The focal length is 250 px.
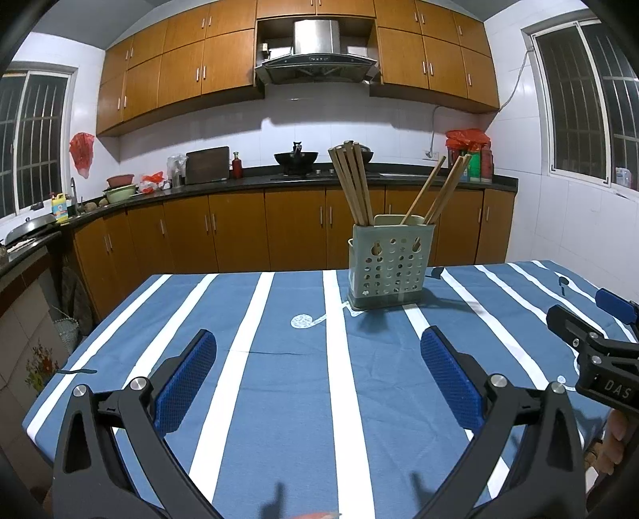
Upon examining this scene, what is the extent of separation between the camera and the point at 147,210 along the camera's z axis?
4.842ft

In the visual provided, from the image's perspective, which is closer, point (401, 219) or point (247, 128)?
point (401, 219)

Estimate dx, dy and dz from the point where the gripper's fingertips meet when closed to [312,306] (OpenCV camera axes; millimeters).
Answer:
(-10, 47, 287)

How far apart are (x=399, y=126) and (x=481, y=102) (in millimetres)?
809

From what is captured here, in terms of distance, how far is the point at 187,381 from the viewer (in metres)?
0.08

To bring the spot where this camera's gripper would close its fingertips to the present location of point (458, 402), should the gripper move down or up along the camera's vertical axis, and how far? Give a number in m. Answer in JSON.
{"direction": "down", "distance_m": 0.019}

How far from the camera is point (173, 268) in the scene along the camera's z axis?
164.5 cm

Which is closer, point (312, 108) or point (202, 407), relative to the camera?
point (202, 407)

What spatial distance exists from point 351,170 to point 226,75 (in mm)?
1761

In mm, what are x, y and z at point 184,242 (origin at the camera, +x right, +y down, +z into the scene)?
(-956, -121, 1573)

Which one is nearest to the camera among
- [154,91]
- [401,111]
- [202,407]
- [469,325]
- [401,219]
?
[202,407]

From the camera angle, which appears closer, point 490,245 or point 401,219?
point 401,219

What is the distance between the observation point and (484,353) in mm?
270

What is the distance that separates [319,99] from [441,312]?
6.573 ft

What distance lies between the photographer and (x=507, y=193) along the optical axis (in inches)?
58.75

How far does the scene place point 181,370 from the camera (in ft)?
0.26

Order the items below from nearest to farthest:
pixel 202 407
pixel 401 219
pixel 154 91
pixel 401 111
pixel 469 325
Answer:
pixel 202 407 → pixel 469 325 → pixel 401 219 → pixel 154 91 → pixel 401 111

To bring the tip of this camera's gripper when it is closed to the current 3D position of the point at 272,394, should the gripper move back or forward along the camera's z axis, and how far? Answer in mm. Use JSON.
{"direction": "forward", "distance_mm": 113}

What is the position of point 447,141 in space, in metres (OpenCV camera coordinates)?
(1.156, -1.055, 1.821)

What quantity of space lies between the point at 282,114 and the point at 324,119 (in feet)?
1.18

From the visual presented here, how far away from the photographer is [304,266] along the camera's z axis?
1.68 metres

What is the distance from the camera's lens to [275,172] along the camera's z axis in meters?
1.97

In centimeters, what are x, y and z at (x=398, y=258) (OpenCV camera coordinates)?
(12.6, -0.2, 37.6)

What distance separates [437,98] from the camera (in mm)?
1568

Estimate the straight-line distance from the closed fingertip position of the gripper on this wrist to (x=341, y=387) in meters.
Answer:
0.17

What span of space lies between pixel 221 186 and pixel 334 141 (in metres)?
1.01

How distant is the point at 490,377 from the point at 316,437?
19.2 cm
